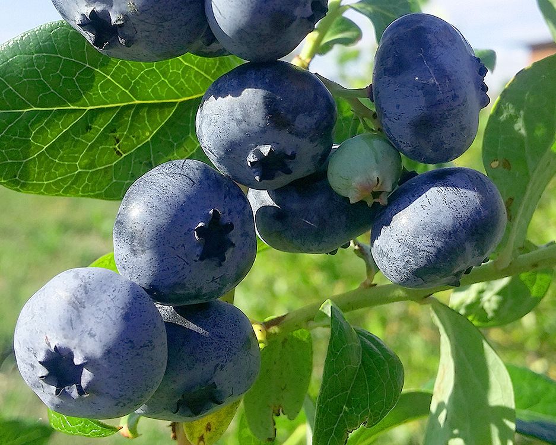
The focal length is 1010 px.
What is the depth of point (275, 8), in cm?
10.5
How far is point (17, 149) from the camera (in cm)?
12.6
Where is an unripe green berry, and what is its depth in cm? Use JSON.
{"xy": [365, 169], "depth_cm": 10.9}
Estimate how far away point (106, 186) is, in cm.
13.2
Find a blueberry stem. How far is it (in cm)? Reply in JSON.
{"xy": [368, 260], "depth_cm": 13.8}
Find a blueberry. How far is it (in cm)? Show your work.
Pixel: (91, 343)
Edge pixels: (29, 299), (153, 390)
Size in the image = √((153 - 29)² + (390 - 299)²) = 154 px
Actual size ≈ 1.6 cm
Depth = focal length × actual size / size in the image = 1010 × 1.6 / 154 = 10.5 cm
